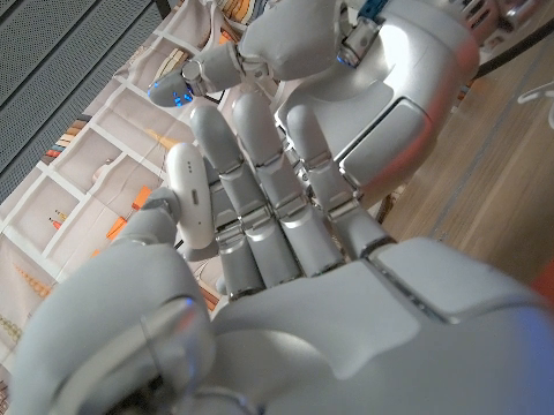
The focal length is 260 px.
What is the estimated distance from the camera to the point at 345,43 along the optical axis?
0.159 m

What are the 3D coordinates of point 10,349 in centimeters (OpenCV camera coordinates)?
(-63.3, 31.2, 53.4)

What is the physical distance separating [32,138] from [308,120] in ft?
5.630

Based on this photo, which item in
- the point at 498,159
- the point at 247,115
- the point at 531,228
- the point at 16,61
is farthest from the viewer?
the point at 16,61

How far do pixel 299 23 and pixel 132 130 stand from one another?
711mm

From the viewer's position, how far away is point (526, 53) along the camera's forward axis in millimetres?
505

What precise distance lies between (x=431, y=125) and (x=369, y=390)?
0.426 ft

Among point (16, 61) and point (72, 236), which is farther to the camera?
point (16, 61)

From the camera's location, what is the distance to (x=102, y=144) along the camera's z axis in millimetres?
684

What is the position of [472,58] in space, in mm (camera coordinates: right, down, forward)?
(96, -68, 142)

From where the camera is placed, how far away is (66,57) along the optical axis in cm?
117.0

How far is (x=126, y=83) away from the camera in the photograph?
74.5 centimetres

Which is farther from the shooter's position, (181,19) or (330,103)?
(181,19)

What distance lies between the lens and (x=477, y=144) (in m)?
0.439

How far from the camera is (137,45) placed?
150.0 cm

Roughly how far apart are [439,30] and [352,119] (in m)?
0.054

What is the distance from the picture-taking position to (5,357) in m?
0.529

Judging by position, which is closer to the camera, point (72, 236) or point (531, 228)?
point (531, 228)

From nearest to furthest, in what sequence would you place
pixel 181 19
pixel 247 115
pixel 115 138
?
pixel 247 115 → pixel 115 138 → pixel 181 19

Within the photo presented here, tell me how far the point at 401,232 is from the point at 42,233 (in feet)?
2.789

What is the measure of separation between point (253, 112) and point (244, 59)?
0.234 ft

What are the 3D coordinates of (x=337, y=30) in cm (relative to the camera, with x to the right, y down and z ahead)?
(3.3, -9.2, 15.2)

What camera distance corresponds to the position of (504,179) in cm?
30.9
